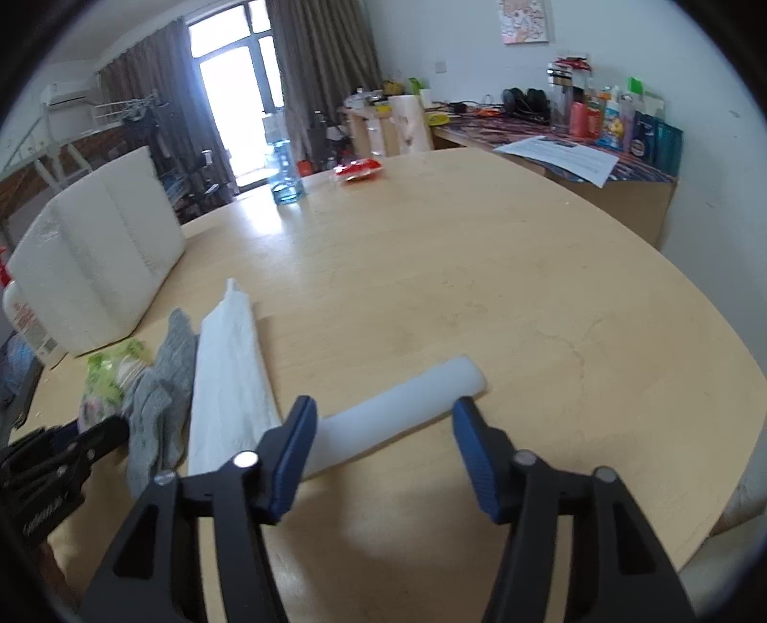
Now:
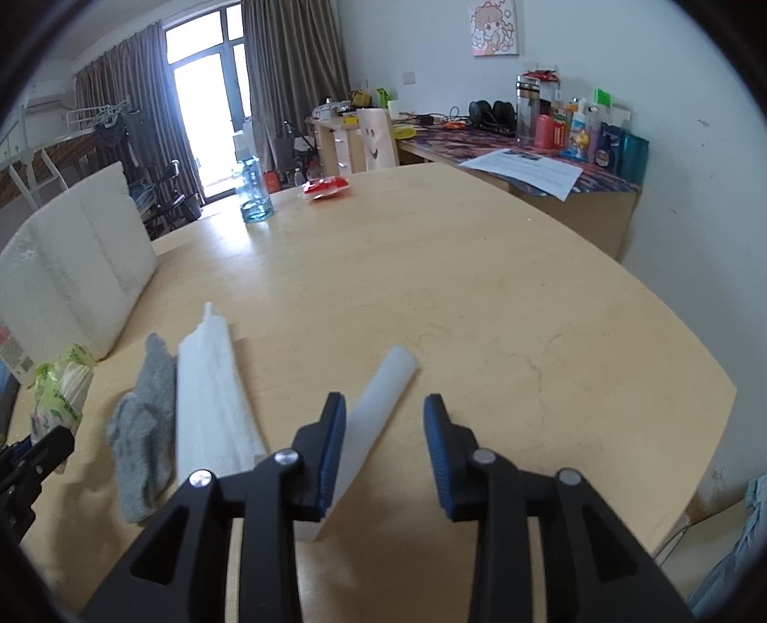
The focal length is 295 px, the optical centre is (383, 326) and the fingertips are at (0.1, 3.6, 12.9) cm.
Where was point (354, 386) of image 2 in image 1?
[384, 363]
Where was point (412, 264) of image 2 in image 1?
[447, 243]
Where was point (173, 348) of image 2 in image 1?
[197, 325]
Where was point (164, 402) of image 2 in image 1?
[183, 379]
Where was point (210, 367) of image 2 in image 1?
[230, 344]
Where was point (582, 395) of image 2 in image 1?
[623, 383]
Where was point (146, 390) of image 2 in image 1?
[165, 366]
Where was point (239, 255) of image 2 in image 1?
[269, 235]
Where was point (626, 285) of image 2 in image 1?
[666, 274]
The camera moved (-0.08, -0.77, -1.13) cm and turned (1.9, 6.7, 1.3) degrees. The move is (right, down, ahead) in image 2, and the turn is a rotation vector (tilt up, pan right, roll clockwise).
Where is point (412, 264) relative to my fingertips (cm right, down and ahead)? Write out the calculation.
In image 1: (447, 243)
Lens distortion: too large to triangulate
Depth by eye ≈ 24.6 cm
Right of the camera = (x - centre x) * depth / focal length = (412 - 383) * 24.6 / 295 = 2.4 cm
Down from the camera = (y - centre y) * depth / focal length = (264 - 326) * 24.6 / 295 = -5.2 cm
From the fingertips = (right, down, depth) - fingertips = (2.4, -5.2, 24.6) - (0.1, 3.6, 12.9) = (2.3, -8.8, 11.7) cm
Between the fingers? no
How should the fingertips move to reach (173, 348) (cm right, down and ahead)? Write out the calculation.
In image 1: (197, 325)
Lens distortion: too large to triangulate
Depth by eye ≈ 19.5 cm
Right of the camera ≈ -17.1 cm
Down from the camera ≈ 1.8 cm
From the fingertips = (right, down, depth) - fingertips = (-17.1, 1.8, 19.5) - (0.1, 3.6, 12.9) = (-17.2, -1.8, 6.6) cm
Between the fingers? no
